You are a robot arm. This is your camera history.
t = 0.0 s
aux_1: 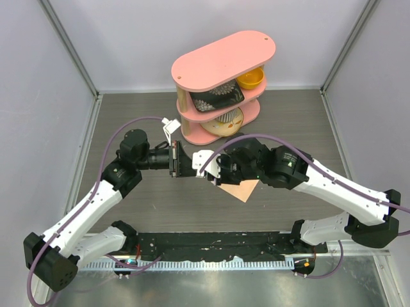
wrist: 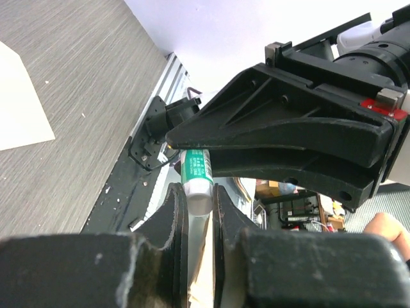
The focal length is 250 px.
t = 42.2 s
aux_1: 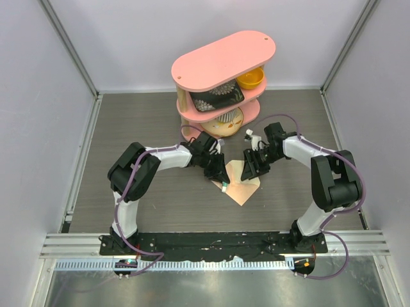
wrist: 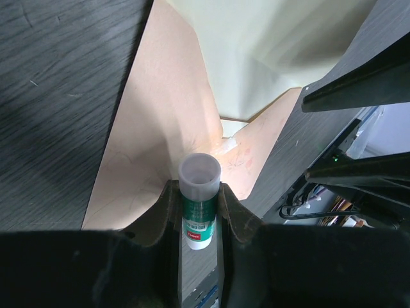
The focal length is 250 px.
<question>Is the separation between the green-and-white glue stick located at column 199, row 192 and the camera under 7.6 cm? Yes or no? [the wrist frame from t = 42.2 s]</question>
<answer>No.</answer>
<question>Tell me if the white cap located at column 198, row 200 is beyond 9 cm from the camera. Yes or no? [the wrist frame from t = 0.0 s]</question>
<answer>Yes.</answer>
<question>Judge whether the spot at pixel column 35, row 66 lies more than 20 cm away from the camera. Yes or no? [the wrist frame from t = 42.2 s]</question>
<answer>No.</answer>
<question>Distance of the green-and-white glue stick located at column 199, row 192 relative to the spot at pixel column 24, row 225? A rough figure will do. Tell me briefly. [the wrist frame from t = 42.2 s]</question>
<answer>roughly 7 cm</answer>
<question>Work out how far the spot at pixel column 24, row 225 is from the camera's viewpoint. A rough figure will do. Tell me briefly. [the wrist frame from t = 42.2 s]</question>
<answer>10 cm, roughly.</answer>
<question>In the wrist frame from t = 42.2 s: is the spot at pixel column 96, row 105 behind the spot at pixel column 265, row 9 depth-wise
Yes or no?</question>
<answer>No.</answer>
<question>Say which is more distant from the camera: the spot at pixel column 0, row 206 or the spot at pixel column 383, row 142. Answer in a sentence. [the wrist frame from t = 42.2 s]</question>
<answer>I'd go with the spot at pixel column 383, row 142.</answer>
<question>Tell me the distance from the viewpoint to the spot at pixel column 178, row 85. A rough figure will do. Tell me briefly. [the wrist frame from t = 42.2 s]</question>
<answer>11 cm.</answer>
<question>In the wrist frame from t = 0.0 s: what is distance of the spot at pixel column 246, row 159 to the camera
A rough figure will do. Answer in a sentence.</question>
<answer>It's 17 cm away.</answer>
